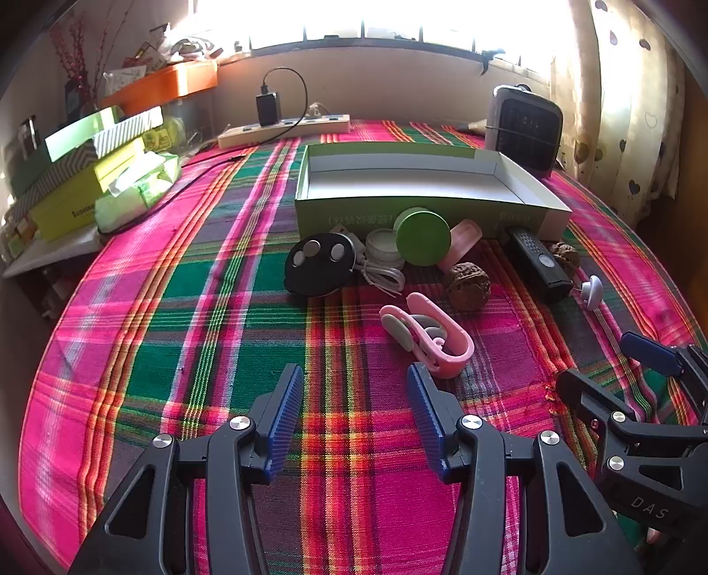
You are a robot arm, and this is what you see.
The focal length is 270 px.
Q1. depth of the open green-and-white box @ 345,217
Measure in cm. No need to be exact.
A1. 17 cm

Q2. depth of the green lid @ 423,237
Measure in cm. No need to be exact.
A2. 15 cm

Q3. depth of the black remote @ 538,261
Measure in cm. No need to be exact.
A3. 15 cm

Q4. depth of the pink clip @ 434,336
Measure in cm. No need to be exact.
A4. 12 cm

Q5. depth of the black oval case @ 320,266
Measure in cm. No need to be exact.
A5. 15 cm

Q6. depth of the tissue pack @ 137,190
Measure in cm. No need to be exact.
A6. 23 cm

